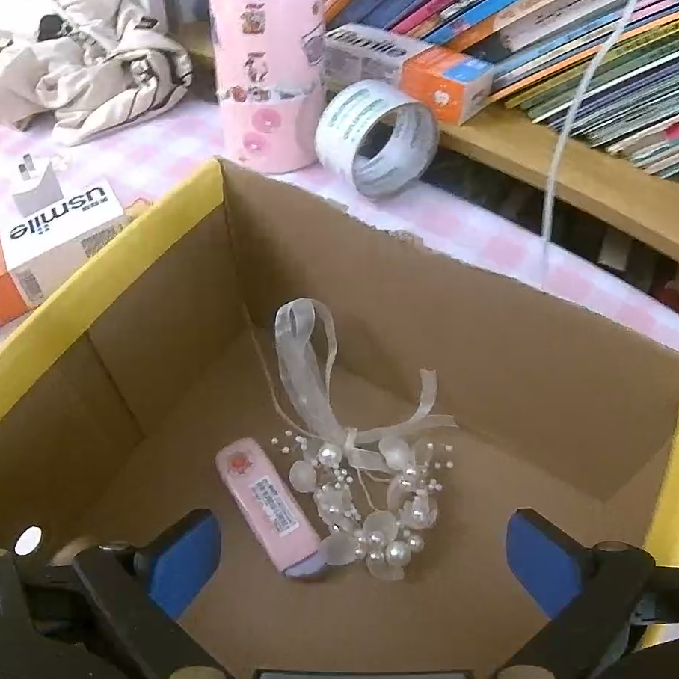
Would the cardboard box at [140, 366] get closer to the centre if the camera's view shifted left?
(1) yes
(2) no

1

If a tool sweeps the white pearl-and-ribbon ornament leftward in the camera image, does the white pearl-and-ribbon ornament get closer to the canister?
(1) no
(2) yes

2

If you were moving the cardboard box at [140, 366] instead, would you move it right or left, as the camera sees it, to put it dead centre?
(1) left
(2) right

2

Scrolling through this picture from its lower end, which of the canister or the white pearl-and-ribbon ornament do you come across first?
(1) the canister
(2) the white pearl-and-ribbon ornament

2

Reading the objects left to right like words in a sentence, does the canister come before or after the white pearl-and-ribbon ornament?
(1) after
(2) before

2

